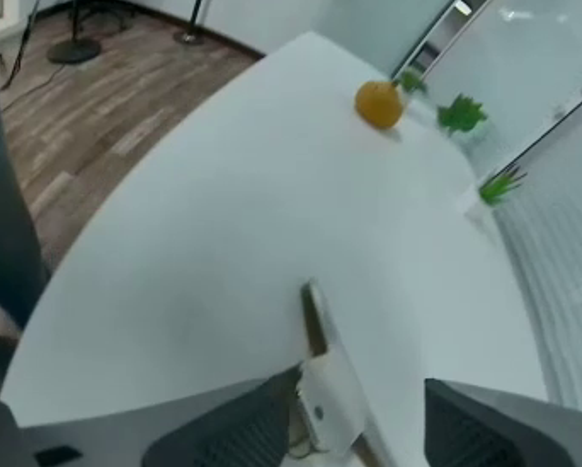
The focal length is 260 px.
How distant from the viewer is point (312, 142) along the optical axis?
1.140 ft

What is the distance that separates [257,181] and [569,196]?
0.581 m

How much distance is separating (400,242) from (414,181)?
0.166 metres

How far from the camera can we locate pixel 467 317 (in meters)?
0.263

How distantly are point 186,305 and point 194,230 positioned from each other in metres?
0.063

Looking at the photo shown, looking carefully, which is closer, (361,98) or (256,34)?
(361,98)

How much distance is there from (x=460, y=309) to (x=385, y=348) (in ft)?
0.468

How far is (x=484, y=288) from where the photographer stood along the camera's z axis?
0.311m

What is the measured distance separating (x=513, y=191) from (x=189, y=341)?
0.702m

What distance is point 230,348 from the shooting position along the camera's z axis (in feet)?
0.551

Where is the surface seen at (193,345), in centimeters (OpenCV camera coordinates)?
(-6.7, 7.1, 16.1)

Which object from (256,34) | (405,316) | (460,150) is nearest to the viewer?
(405,316)

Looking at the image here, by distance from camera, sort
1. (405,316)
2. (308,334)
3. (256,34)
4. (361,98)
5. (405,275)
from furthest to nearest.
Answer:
(256,34)
(361,98)
(405,275)
(405,316)
(308,334)

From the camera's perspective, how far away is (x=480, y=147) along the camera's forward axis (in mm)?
641

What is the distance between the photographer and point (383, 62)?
2.131 meters

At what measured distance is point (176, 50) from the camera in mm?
2095

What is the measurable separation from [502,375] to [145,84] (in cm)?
231.6

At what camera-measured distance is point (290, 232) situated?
24.4cm

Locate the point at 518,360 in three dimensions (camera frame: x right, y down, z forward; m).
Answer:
(0.317, 0.180, 0.248)

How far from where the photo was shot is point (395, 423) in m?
0.165

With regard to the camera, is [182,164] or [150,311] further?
[182,164]

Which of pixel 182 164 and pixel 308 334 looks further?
pixel 182 164

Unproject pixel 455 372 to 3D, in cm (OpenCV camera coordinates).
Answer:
(16.8, 14.7, 21.0)
